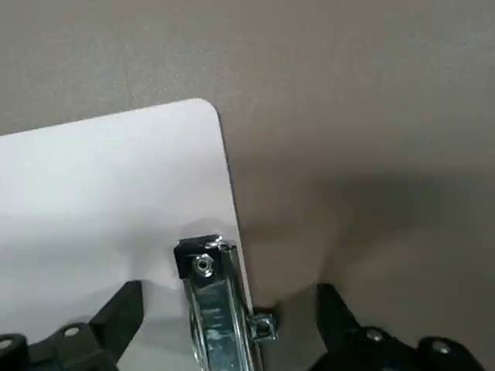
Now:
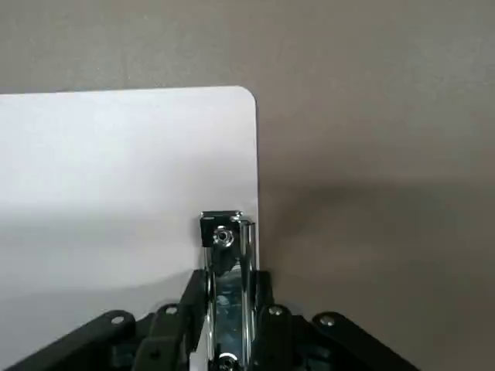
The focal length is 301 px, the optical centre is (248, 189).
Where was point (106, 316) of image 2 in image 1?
on the gripper
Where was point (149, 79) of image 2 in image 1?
[154, 94]
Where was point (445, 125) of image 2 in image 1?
out of view
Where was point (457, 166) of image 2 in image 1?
out of view
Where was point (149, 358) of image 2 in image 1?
on the gripper
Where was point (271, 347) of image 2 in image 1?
on the gripper
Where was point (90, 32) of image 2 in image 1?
[91, 51]
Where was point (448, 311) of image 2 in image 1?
out of view
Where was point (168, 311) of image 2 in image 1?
on the gripper
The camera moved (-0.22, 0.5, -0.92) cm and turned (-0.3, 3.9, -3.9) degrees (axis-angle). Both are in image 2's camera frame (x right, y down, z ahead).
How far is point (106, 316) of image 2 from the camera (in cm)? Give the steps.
In image 1: it moves with the camera, so can't triangulate
Depth: about 10.3 cm
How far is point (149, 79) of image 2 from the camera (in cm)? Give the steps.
In image 1: (154, 94)
Lens distortion: small
With the camera's turn undone = (154, 94) rotated by (0.3, -3.9, 3.9) degrees = (138, 83)
Disparity in x = 138 - 149 = -11 px
Pixels from centre = 138 - 248 = -110 px
Depth = (focal length * move right - pixels from centre * move ahead) / disparity = (301 * (-0.22) - (-110) * (-0.92)) / (-11) = (-66.22 - 101.2) / (-11) = -167.42 / (-11) = 15.2 cm
